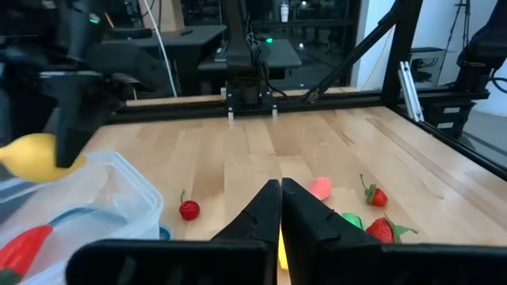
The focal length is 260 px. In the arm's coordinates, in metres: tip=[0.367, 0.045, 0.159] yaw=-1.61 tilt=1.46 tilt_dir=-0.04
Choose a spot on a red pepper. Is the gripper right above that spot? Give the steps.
Red pepper: pixel (20, 250)
Going straight down, the gripper lands: below the image
Offset right in the image ≈ -0.246 m
Offset up in the image ≈ 0.087 m
Image right, in the arm's axes = (cos(yaw), sin(yaw)) = (cos(-1.61), sin(-1.61)) = (-0.039, -0.999)
Image up, in the arm's axes = (-sin(yaw), cos(yaw)) = (0.999, -0.039)
Move = offset right · image right + offset up · image up = -0.246 · (-0.039, -0.999) + 0.087 · (0.999, -0.039) = (0.097, 0.242) m
Target = tip + move = (0.367, 0.045) + (0.097, 0.242) = (0.464, 0.287) m
Length of the move = √(0.097² + 0.242²) = 0.261 m
Lined up (within 0.02 m)? 0.261 ≥ 0.02, so no
